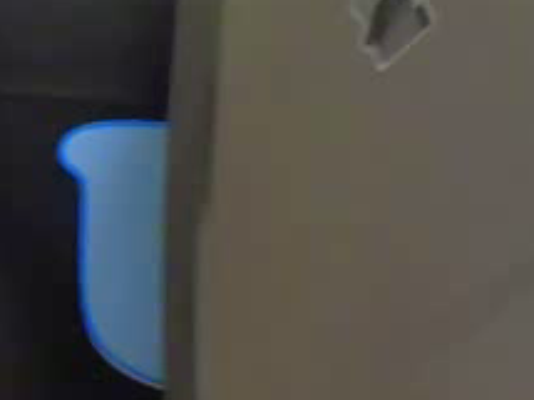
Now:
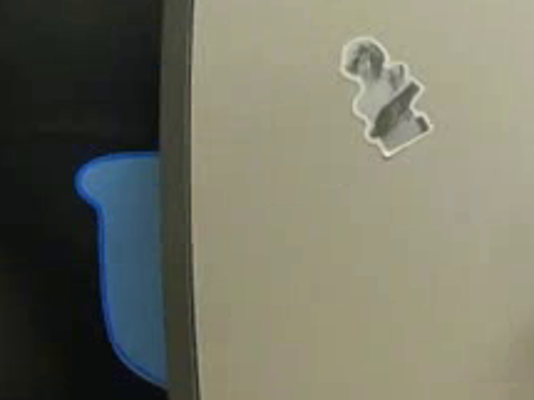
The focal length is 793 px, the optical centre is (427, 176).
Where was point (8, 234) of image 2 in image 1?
out of view
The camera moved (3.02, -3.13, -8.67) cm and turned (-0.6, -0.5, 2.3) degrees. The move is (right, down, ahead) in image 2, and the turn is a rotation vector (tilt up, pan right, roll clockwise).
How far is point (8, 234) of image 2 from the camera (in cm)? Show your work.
Same point in image 1: out of view, so can't triangulate
Depth ≈ 86.2 cm
